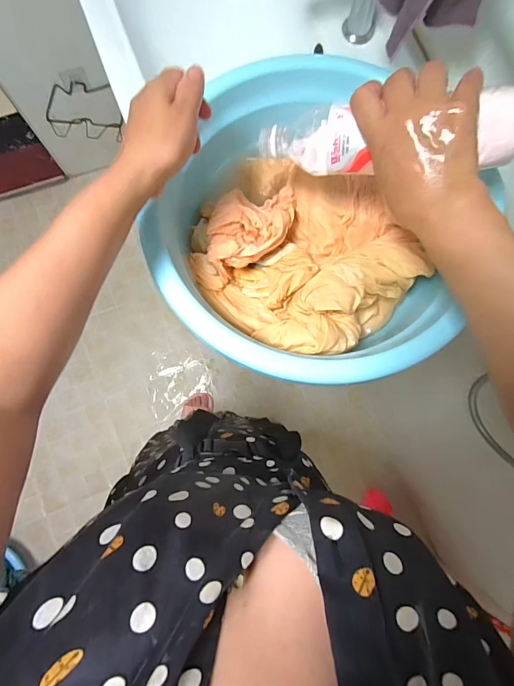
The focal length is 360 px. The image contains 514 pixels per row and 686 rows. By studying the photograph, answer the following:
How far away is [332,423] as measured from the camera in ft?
4.301

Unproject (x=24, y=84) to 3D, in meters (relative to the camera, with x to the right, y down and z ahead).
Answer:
(-0.614, -0.682, 0.962)

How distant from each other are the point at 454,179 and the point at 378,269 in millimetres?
154

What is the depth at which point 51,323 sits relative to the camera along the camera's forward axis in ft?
0.852

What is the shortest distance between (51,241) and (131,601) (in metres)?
0.232

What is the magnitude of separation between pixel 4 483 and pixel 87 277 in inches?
5.97

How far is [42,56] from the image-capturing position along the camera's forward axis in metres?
0.928

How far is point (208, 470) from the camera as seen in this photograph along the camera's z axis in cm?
33.9

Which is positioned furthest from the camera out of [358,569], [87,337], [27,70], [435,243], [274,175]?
[87,337]

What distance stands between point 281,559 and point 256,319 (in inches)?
11.05

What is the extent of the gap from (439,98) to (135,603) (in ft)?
1.211

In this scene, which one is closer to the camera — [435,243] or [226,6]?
[435,243]

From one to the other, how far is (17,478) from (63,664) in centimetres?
14.1

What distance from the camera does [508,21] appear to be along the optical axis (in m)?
0.450

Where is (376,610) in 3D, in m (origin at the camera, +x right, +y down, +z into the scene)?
(0.058, 0.130, 0.177)

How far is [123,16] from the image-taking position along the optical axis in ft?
2.046

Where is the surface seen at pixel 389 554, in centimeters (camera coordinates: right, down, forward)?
(7.5, 11.9, 20.5)

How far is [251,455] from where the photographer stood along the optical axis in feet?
1.260

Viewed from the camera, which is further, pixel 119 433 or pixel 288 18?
pixel 119 433

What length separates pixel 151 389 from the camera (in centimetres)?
129.2

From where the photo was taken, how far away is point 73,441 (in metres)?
1.227

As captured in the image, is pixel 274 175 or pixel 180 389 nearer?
pixel 274 175

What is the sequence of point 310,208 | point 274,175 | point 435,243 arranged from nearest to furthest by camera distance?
1. point 435,243
2. point 310,208
3. point 274,175
